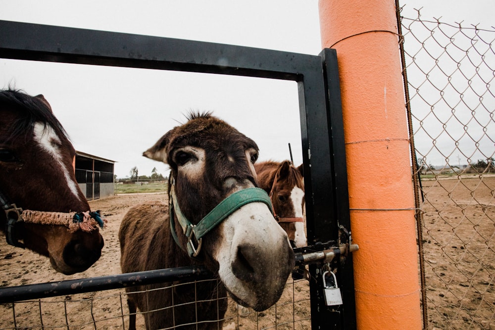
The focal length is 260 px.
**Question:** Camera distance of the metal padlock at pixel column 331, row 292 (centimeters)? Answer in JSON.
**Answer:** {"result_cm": 58.9}

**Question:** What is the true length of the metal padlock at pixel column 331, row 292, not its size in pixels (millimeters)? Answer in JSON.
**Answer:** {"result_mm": 78}

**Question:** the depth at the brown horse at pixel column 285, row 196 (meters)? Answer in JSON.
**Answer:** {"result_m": 1.678}

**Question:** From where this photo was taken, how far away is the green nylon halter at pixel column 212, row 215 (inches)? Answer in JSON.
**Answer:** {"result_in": 24.2}

